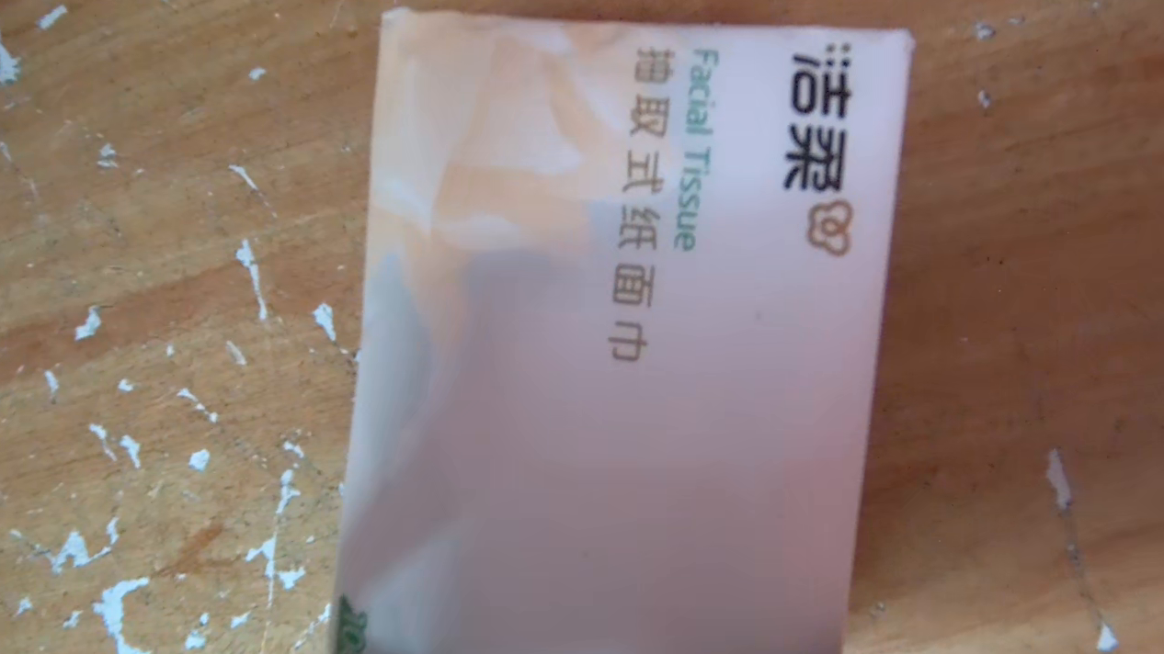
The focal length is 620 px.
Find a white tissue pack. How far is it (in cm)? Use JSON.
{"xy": [614, 385], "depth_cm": 9.7}
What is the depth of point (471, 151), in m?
0.101
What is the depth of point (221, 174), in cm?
17.2
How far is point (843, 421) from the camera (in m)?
0.095
